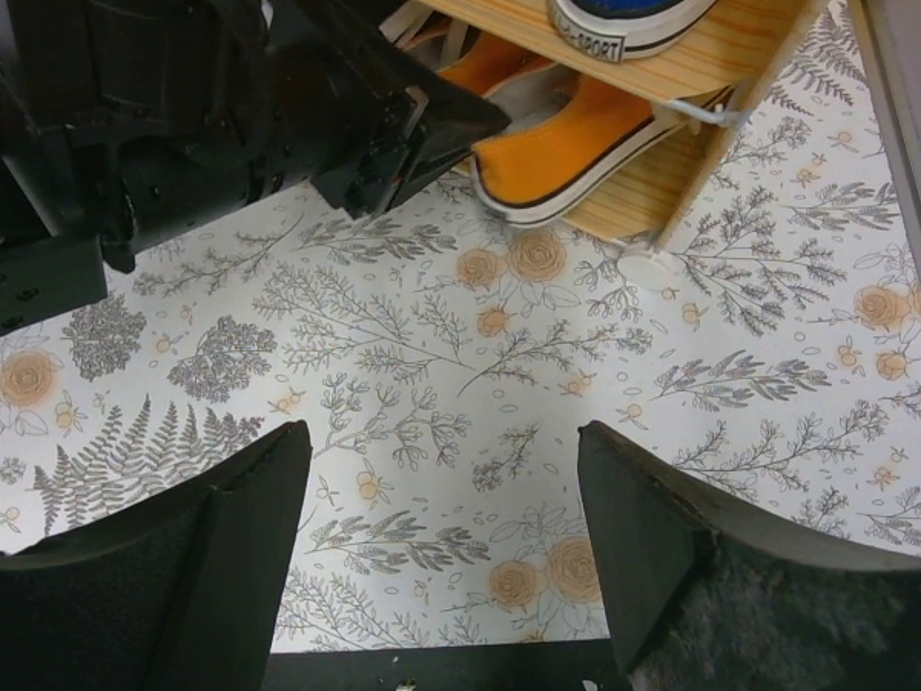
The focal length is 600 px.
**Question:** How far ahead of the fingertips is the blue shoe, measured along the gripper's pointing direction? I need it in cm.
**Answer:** 16.7 cm

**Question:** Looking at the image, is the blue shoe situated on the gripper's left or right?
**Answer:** right

